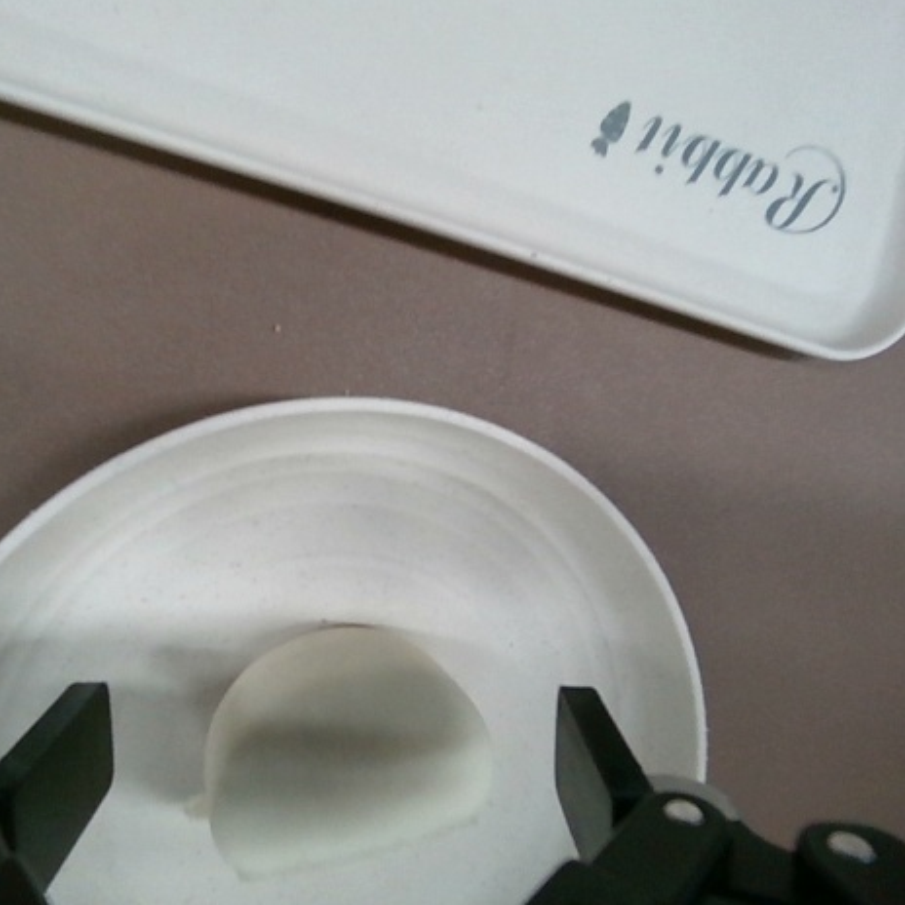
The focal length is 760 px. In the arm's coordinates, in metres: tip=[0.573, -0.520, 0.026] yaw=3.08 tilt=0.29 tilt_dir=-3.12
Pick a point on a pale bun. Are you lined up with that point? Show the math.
Pale bun: pixel (346, 751)
Where the gripper would land: (329, 724)
Gap right in the picture ≈ 0.002 m
Gap up in the picture ≈ -0.006 m
Picture right, in the arm's axes = (cos(yaw), sin(yaw)) = (cos(3.08), sin(3.08)) = (-0.998, 0.062)
Picture up, in the arm's axes = (-sin(yaw), cos(yaw)) = (-0.062, -0.998)
Move = gap right * picture right + gap up * picture up = 0.002 * (-0.998, 0.062) + (-0.006) * (-0.062, -0.998) = (-0.002, 0.006) m
Goal = tip + move = (0.573, -0.520) + (-0.002, 0.006) = (0.571, -0.514) m
Distance to move = sqrt((-0.002)^2 + 0.006^2) = 0.006 m
Lined up (within 0.02 m)? 0.006 < 0.02, so yes
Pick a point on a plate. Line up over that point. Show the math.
Plate: pixel (338, 498)
Where the gripper would land: (329, 724)
Gap right in the picture ≈ 0.006 m
Gap up in the picture ≈ 0.047 m
Picture right, in the arm's axes = (cos(yaw), sin(yaw)) = (cos(3.08), sin(3.08)) = (-0.998, 0.062)
Picture up, in the arm's axes = (-sin(yaw), cos(yaw)) = (-0.062, -0.998)
Move = gap right * picture right + gap up * picture up = 0.006 * (-0.998, 0.062) + 0.047 * (-0.062, -0.998) = (-0.009, -0.047) m
Goal = tip + move = (0.573, -0.520) + (-0.009, -0.047) = (0.564, -0.567) m
Distance to move = sqrt((-0.009)^2 + (-0.047)^2) = 0.048 m
Already lined up (within 0.02 m)? 0.048 >= 0.02, so no
